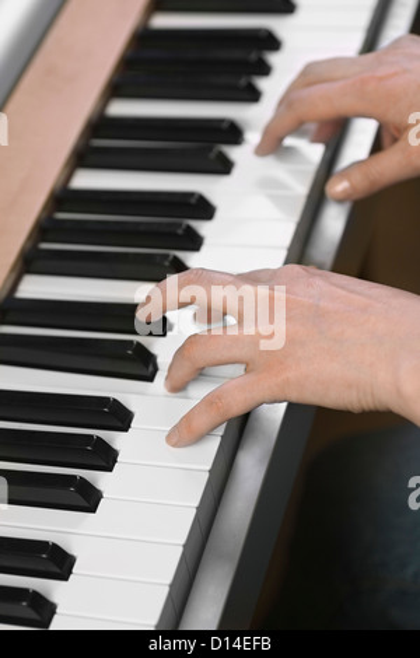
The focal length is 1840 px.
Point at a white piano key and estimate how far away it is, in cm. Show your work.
Pixel: (205, 255)
Opposite edges: (42, 247), (283, 261)
Apparent size = sqrt((283 - 42)^2 + (261 - 247)^2) = 241 px
Physical size: about 13.9 cm
Distance from the camera = focal length * physical size / apparent size = 1840 * 13.9 / 241 = 106.1 cm
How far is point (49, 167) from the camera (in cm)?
109.7
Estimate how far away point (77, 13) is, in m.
1.182
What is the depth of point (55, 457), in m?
0.964
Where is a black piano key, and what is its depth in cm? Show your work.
Pixel: (104, 265)
Opposite edges: (27, 262), (186, 268)
Apparent size = sqrt((186 - 27)^2 + (268 - 262)^2) = 159 px
Physical size: about 9.3 cm
Distance from the camera = focal length * physical size / apparent size = 1840 * 9.3 / 159 = 107.6 cm
